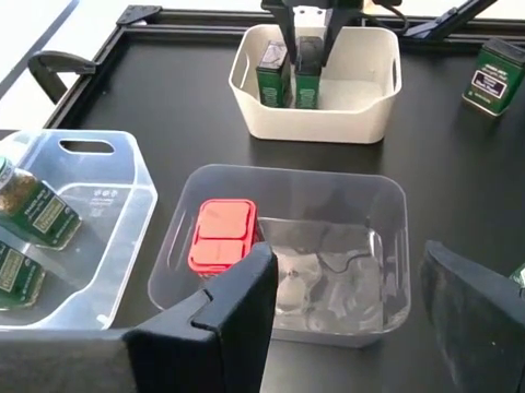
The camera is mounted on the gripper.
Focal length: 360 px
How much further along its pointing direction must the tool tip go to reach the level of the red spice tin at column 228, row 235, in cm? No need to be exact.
The red spice tin at column 228, row 235 is 16 cm ahead.
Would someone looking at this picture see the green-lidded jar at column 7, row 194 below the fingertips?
No.
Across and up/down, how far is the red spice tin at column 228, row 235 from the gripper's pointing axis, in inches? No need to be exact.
It's 3 in left and 3 in down in the gripper's frame.
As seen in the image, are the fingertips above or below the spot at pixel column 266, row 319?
In the image, the fingertips are above the spot at pixel column 266, row 319.
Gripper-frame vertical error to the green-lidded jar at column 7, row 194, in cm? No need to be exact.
Go 5 cm down.
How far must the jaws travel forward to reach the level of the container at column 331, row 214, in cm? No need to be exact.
Estimated 24 cm.
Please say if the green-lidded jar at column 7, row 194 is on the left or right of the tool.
The green-lidded jar at column 7, row 194? left.
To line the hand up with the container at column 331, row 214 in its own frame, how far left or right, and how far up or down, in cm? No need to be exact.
The alignment correction needed for the container at column 331, row 214 in the end effector's frame is 1 cm right and 8 cm down.
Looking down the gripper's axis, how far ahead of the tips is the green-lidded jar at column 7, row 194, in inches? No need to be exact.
I'd say 8 in.
